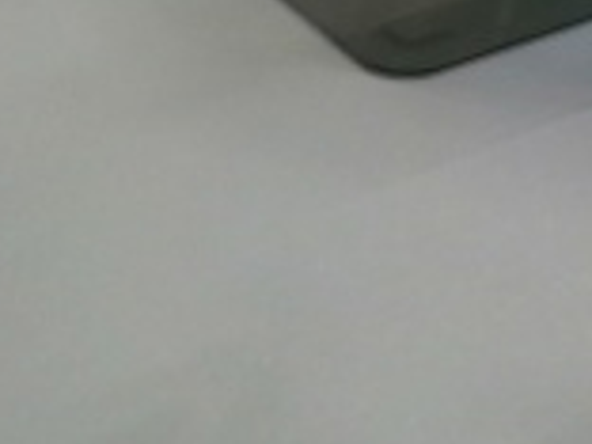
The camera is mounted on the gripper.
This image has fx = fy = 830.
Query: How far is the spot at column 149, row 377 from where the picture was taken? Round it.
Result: 20 cm.
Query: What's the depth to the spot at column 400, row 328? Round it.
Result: 21 cm.
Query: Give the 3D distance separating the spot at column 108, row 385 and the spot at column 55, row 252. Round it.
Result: 5 cm.
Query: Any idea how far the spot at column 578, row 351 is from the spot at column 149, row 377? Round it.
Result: 10 cm.
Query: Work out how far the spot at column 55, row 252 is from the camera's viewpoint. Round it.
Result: 23 cm.
